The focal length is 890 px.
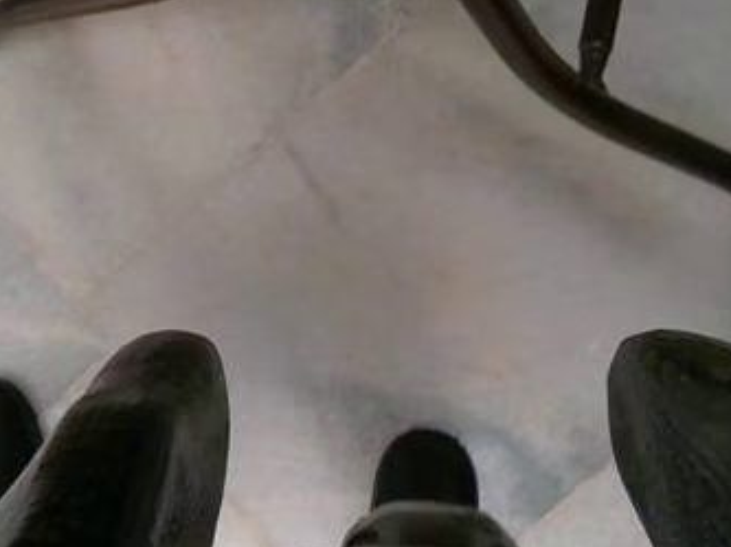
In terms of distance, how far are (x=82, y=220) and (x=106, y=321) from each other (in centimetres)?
7.6

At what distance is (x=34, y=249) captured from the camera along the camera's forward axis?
0.631 meters

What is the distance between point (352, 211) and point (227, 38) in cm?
15.7

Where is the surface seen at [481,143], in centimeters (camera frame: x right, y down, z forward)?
(8.0, -9.0, 63.2)

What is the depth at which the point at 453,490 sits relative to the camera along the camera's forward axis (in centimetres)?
57.3

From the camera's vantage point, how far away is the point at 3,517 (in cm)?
6.2

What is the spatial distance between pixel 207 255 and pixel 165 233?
3.5 centimetres

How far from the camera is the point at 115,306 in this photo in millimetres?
625

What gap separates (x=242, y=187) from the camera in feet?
2.077

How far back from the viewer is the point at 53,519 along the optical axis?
0.060 metres

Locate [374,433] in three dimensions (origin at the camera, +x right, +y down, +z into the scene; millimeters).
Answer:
(6, 111, 614)

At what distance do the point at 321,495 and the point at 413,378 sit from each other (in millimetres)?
103

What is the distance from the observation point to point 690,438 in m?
0.082

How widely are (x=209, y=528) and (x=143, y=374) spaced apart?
0.79 inches

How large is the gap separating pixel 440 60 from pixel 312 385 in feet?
0.807

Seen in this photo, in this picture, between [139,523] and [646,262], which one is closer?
[139,523]

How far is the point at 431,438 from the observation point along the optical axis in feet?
1.989

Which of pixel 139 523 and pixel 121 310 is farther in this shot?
pixel 121 310

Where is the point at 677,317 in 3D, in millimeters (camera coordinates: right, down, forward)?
(210, 31, 619)

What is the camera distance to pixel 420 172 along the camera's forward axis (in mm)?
631

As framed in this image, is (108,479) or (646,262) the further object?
(646,262)
